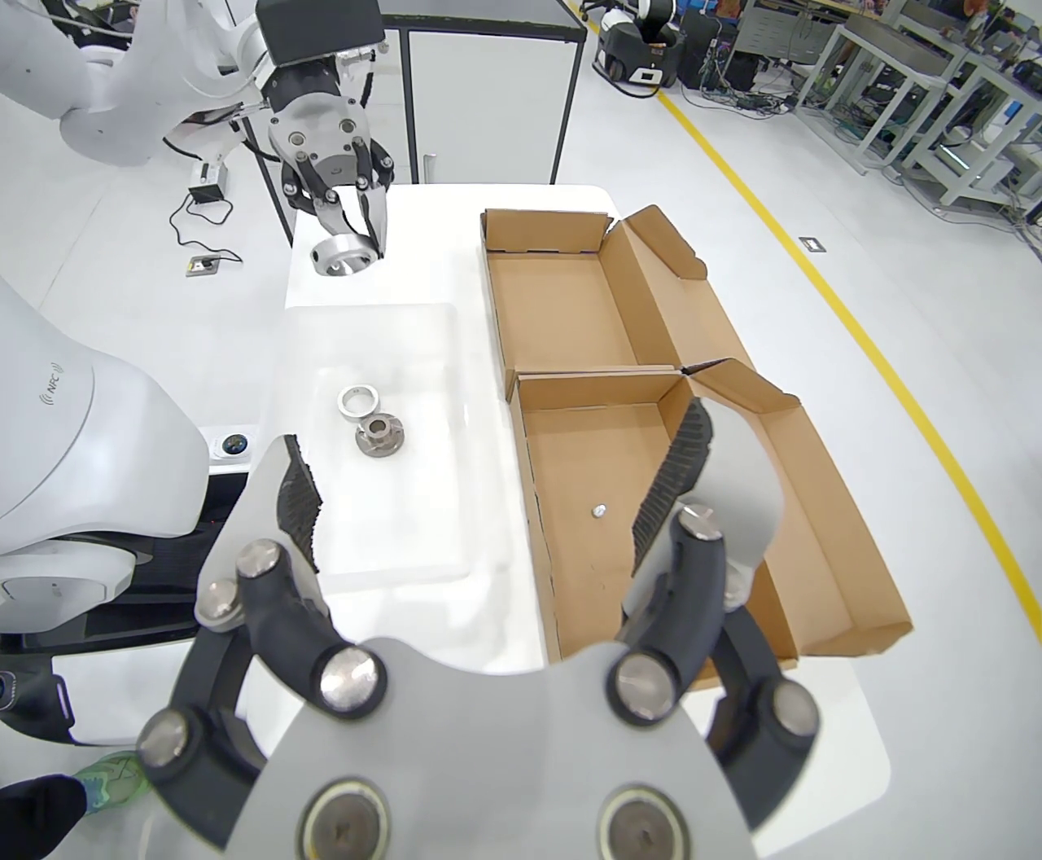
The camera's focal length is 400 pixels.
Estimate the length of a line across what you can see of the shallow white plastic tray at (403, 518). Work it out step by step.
True size: about 33.9 cm
Edges: (362, 305), (393, 585)
Size in the image = sqrt((393 - 362)^2 + (585 - 305)^2) = 282 px
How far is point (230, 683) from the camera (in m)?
0.07
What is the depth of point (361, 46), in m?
0.22
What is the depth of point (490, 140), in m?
0.94
